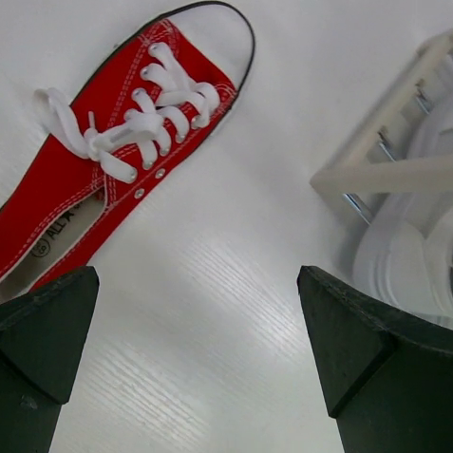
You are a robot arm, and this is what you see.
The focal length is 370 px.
1. Relative to the point where the closed fingertips meet, find the position of the red shoe along the camera axes x right, y down, z forward. Give the answer in cm.
-3.3, -9.4, 7.4
2. If the camera's axes are x right, y down, z forward, what are the coordinates of the sneaker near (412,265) relative to the camera, in cm?
14.1, 2.3, 25.9
